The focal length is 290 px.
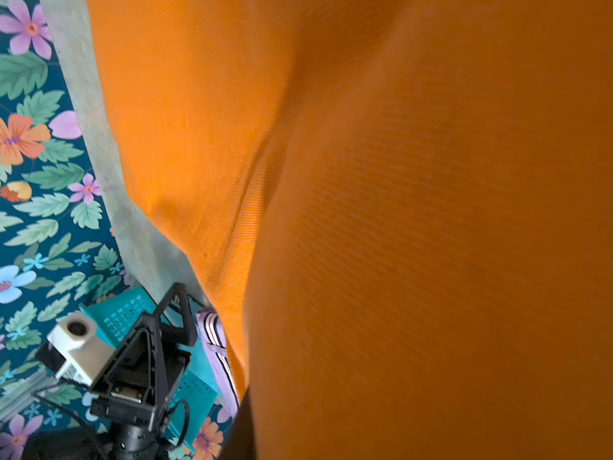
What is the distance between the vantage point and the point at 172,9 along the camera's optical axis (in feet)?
0.335

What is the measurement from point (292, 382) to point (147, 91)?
0.132m

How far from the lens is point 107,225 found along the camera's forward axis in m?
0.580

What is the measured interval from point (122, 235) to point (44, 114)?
212mm

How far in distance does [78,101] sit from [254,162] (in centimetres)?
42.0

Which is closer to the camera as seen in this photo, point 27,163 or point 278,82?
point 278,82

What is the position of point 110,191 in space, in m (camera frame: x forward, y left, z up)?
(0.451, 0.323, 0.059)

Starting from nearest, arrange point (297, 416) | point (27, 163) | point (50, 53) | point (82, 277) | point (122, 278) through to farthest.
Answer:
1. point (297, 416)
2. point (50, 53)
3. point (27, 163)
4. point (82, 277)
5. point (122, 278)

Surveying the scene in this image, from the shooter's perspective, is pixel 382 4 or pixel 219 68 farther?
pixel 219 68

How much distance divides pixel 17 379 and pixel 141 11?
0.890 meters

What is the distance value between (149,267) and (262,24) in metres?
0.512

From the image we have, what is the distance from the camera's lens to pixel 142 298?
57.0cm

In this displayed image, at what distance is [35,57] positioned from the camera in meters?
0.350

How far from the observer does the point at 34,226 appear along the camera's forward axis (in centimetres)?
46.4

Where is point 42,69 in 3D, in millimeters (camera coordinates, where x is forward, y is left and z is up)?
(361, 358, 202)

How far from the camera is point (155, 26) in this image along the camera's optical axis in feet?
0.367

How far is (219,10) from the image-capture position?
0.090m

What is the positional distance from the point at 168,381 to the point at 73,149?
0.396 m

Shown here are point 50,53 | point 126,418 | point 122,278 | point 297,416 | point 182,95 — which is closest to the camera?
point 297,416

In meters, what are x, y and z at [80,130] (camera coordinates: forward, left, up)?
(0.440, 0.369, 0.150)

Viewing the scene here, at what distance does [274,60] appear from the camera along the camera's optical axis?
8.7 centimetres

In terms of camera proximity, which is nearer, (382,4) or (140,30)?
(382,4)

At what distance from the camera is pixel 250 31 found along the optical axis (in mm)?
87
